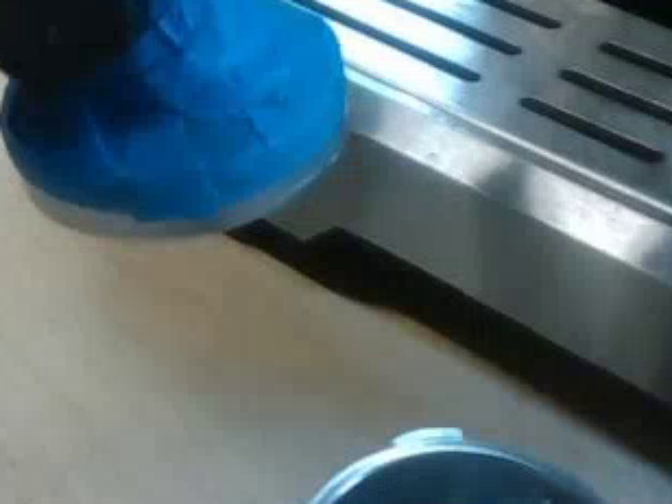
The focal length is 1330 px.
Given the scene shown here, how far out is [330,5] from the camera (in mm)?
344

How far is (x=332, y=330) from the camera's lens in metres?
0.335

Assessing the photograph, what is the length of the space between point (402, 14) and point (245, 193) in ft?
0.553

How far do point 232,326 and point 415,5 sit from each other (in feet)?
0.307

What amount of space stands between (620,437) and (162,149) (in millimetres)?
162

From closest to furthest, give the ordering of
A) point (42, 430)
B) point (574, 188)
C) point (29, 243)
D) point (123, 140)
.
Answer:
point (123, 140) < point (574, 188) < point (42, 430) < point (29, 243)

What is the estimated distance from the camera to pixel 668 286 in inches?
10.51

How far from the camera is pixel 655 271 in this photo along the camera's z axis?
269 millimetres

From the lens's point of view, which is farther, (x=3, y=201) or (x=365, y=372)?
(x=3, y=201)

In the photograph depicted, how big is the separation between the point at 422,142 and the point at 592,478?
0.084 meters

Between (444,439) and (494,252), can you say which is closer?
(444,439)

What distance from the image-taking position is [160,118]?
181 millimetres

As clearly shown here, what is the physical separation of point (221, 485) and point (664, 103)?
132mm

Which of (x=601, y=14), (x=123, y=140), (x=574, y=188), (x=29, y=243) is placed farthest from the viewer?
(x=29, y=243)

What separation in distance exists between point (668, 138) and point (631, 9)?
6.9 cm

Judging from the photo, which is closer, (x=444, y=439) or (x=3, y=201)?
(x=444, y=439)

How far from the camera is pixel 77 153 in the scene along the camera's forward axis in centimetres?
18.4

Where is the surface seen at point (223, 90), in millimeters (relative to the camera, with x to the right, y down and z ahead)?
(-15, -22, 180)

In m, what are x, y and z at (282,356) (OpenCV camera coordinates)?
(-0.013, 0.026, 0.327)

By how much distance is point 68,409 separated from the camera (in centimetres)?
31.6

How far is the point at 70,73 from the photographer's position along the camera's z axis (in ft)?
0.571

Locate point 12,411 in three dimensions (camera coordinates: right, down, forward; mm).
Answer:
(-78, 38, 316)

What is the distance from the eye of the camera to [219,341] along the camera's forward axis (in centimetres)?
33.3
